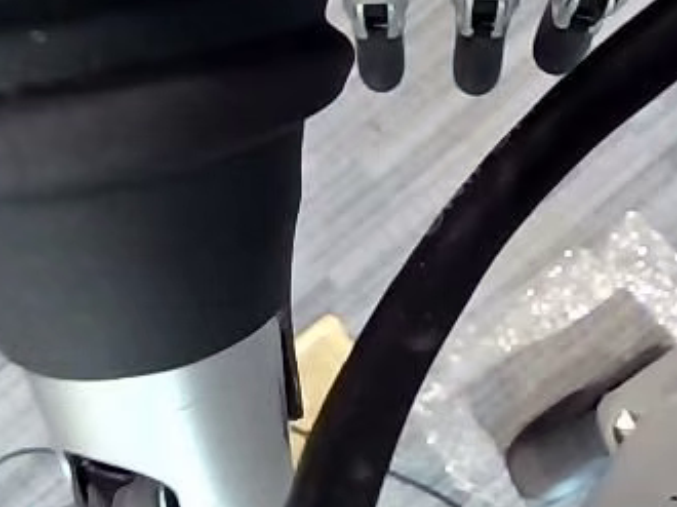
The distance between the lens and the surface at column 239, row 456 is 10.5 cm.
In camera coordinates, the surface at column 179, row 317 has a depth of 6.3 cm.
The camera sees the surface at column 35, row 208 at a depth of 4.7 cm.
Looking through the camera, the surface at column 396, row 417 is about 6.2 cm away.
